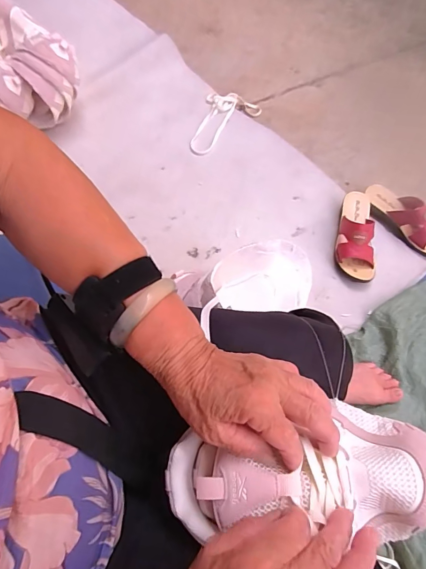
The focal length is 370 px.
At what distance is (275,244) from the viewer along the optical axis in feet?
1.933

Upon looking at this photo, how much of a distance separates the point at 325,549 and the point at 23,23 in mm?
1185

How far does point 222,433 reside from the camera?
25.8 cm

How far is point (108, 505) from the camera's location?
0.993ft

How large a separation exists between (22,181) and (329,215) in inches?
30.36

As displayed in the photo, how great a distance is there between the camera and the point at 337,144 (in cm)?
103.6

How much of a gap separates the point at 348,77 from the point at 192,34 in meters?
0.507

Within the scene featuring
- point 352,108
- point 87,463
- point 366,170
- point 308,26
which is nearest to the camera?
point 87,463

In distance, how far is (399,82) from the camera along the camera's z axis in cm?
117.5

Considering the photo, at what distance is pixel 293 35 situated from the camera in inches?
49.35

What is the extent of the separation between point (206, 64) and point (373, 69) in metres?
0.521

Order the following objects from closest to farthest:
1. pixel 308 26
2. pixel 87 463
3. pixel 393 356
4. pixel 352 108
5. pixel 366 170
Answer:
pixel 87 463, pixel 393 356, pixel 366 170, pixel 352 108, pixel 308 26

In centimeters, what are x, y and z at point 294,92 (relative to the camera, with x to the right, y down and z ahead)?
(24.4, -54.8, 112.3)

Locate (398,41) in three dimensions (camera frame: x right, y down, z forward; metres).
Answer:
(0.612, -0.782, 1.257)

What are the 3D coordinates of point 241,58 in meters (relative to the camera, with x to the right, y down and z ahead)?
(0.088, -0.634, 1.120)

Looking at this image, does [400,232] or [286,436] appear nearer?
[286,436]

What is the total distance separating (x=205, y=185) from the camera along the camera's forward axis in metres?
0.974

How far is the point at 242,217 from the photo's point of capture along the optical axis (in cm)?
92.0

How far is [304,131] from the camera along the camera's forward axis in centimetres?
105.6

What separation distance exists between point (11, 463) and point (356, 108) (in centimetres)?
122.8

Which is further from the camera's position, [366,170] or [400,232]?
[366,170]

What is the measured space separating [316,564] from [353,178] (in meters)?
0.931

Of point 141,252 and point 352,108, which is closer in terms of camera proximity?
point 141,252
